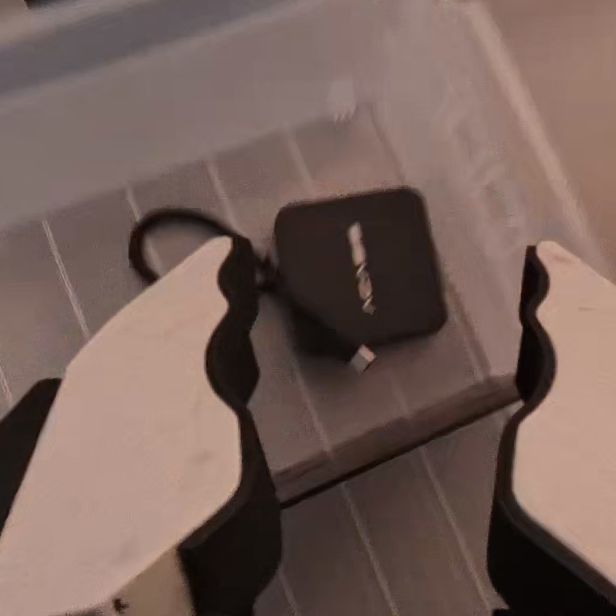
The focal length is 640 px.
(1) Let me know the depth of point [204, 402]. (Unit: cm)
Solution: 8.9 centimetres.
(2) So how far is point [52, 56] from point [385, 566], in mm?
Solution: 210 millimetres.
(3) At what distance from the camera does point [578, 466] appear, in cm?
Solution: 7.4 centimetres.
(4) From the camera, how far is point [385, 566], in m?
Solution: 0.255 metres.
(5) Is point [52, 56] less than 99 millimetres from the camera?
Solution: No.
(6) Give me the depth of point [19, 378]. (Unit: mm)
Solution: 266 millimetres.
